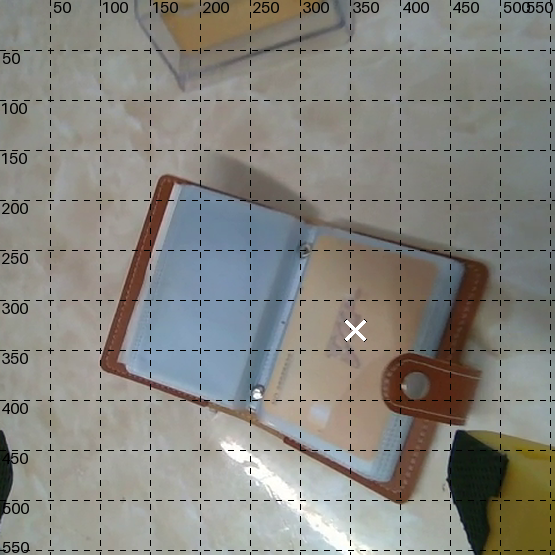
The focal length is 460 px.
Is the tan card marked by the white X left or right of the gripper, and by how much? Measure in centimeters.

right: 5.4

